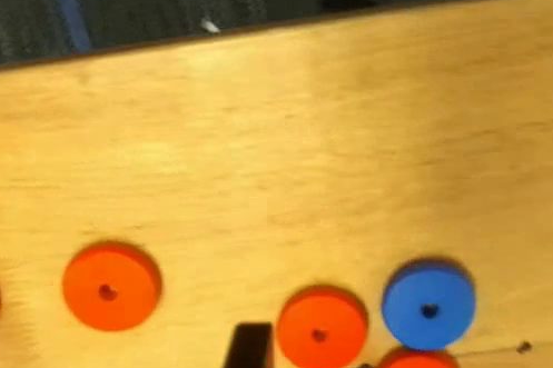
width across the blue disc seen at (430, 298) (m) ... 0.038
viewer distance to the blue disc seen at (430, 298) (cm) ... 32.7
